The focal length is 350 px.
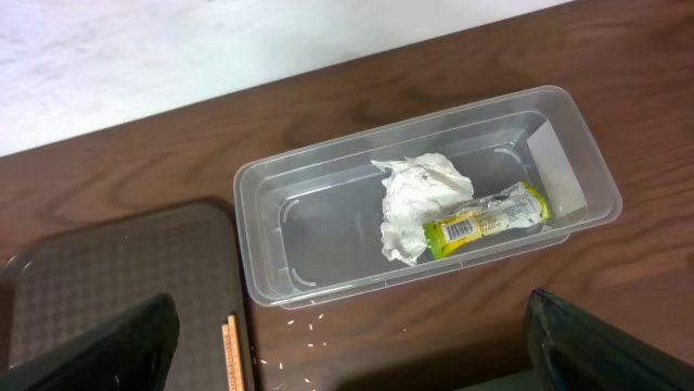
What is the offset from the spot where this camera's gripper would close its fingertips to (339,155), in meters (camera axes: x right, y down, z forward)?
(-0.004, -0.073, 0.258)

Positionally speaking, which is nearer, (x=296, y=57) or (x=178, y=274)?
(x=178, y=274)

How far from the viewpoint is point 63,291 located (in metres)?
0.42

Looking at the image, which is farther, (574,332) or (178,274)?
(178,274)

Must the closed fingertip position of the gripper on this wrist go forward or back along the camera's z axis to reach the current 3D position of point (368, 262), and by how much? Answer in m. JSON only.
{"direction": "forward", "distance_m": 0.294}

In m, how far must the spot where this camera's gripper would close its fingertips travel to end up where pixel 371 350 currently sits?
0.30

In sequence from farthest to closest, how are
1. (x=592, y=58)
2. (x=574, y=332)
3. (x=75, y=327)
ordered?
(x=592, y=58) → (x=75, y=327) → (x=574, y=332)

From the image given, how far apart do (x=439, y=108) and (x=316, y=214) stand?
20.3 cm

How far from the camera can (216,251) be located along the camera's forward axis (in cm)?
41.2

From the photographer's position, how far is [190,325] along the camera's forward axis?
1.281 ft

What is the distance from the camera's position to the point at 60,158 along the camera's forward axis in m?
0.48

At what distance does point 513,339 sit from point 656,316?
5.58 inches

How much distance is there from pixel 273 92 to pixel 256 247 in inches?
9.40

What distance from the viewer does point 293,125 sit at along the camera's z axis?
0.46 meters

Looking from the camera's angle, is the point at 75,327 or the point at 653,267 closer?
the point at 653,267

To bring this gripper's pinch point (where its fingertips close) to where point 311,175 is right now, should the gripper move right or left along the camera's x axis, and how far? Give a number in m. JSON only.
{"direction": "left", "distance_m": 0.035}

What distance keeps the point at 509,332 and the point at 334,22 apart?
1.278 feet

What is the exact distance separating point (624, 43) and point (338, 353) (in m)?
0.51

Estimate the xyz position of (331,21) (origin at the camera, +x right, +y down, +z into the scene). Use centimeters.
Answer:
(-1.5, -20.0, 40.6)

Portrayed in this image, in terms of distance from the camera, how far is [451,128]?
0.37 m

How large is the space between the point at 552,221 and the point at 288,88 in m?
0.35

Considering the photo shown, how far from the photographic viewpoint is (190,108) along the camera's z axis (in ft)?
1.57

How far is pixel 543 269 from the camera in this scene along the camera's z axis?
37.1cm

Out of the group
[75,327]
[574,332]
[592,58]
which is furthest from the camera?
[592,58]

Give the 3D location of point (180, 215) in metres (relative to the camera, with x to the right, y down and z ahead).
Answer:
(-0.201, 0.027, 0.431)

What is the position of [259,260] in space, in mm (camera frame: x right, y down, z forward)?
(-77, 60, 321)

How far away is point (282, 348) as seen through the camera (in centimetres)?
37.6
